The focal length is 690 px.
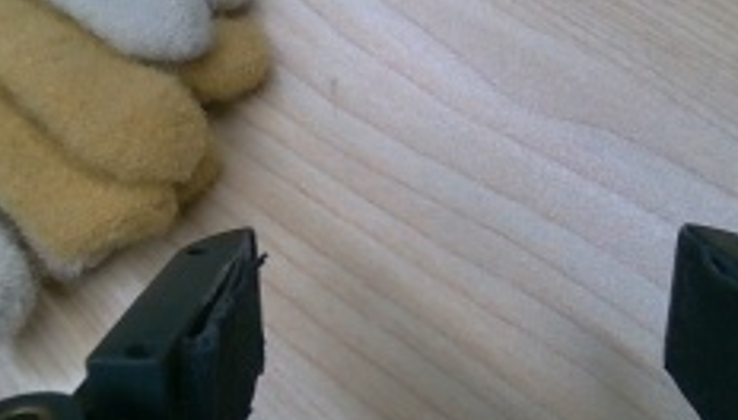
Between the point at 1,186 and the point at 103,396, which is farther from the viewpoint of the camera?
the point at 1,186

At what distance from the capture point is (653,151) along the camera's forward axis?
0.438 ft

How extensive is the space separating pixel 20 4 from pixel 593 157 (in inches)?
4.58

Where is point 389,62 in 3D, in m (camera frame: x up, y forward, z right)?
(0.032, 0.151, 0.005)

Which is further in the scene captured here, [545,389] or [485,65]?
[485,65]

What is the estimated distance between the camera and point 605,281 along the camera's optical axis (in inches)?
4.98

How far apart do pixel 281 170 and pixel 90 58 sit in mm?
42

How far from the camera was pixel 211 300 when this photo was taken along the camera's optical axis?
3.03 inches

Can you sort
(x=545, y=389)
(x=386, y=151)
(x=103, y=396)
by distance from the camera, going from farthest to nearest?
(x=386, y=151), (x=545, y=389), (x=103, y=396)

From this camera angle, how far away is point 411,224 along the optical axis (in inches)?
5.37

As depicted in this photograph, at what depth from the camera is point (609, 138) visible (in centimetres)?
13.6

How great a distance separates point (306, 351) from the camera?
0.13m

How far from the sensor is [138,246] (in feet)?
0.48

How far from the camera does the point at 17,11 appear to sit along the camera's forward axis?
0.14 meters

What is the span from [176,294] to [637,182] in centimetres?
9.3

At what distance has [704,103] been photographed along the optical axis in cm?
13.5

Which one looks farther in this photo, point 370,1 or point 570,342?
point 370,1

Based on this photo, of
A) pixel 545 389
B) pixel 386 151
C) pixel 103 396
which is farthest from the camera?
pixel 386 151

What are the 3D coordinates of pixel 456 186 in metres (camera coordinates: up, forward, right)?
(0.005, 0.138, 0.018)

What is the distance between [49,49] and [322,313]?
7.2 cm

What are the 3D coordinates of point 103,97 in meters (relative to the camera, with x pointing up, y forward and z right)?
(0.021, 0.132, -0.049)

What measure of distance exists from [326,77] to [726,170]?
84 millimetres

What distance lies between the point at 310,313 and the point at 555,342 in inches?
1.83
